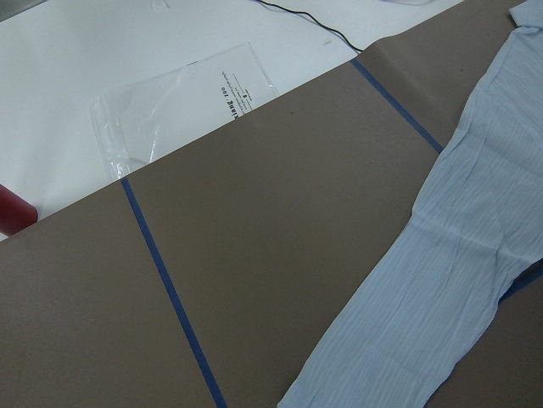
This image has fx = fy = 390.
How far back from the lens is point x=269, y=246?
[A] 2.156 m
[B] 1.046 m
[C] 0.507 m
C
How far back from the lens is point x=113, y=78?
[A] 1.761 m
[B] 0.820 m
B
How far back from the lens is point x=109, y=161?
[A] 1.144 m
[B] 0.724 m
B
